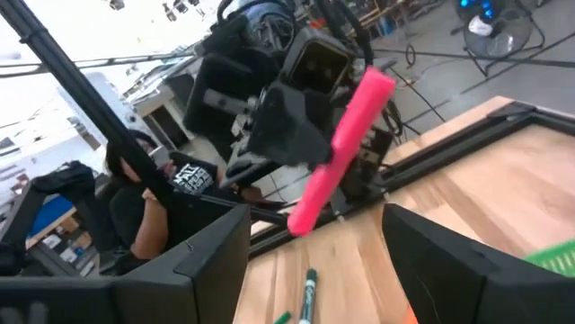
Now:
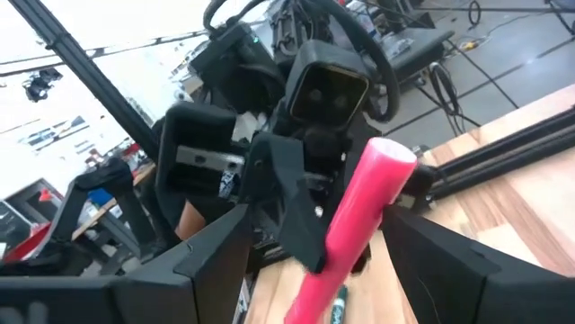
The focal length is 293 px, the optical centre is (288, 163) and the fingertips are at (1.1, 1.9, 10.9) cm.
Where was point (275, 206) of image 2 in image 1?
[282, 139]
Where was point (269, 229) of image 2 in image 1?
[277, 158]
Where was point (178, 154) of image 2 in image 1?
[205, 96]
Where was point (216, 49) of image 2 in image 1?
[224, 31]
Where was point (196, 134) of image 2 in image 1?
[222, 82]
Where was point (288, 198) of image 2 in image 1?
[298, 124]
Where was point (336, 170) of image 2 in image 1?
[324, 124]
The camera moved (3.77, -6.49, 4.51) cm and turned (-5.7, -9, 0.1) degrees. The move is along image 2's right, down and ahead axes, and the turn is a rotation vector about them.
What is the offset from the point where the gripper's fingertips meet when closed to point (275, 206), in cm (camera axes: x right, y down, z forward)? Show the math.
Match in image 1: (282, 139)
Lens distortion: small
Without the rotation = (282, 139) rotated by (5.7, 9, -0.1) degrees = (328, 109)
Shift in y = 109 - 206 = -97 px
Pixels from centre = 109 - 163 = -54 px
Depth = (focal length * move down - pixels from centre * move ahead) / shift = (293 * (-6.49) - (-54) * 4.51) / (-97) = (-1901.57 - (-243.54)) / (-97) = -1658.03 / (-97) = 17.1 cm
Right of the camera = (x - centre x) * depth / focal length = (275 - 288) * 17.1 / 293 = -0.8 cm
Down from the camera = (y - centre y) * depth / focal length = (206 - 163) * 17.1 / 293 = 2.5 cm
From the fingertips = (right, down, depth) - fingertips = (-0.8, 2.5, 17.1) - (1.1, 1.9, 10.9) = (-1.9, 0.6, 6.2) cm
Is that point where the fingertips would close? no
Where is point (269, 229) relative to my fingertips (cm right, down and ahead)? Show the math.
Match in image 1: (277, 158)
Lens distortion: small
Without the rotation = (277, 158) rotated by (5.7, 9, -0.1) degrees = (323, 128)
Shift in y = 128 - 229 = -101 px
Pixels from centre = 128 - 163 = -35 px
Depth = (focal length * move down - pixels from centre * move ahead) / shift = (293 * (-6.49) - (-35) * 4.51) / (-101) = (-1901.57 - (-157.85)) / (-101) = -1743.72 / (-101) = 17.3 cm
Right of the camera = (x - centre x) * depth / focal length = (269 - 288) * 17.3 / 293 = -1.1 cm
Down from the camera = (y - centre y) * depth / focal length = (229 - 163) * 17.3 / 293 = 3.9 cm
From the fingertips = (right, down, depth) - fingertips = (-1.1, 3.9, 17.3) - (1.1, 1.9, 10.9) = (-2.2, 2.0, 6.4) cm
Is that point where the fingertips would close? no
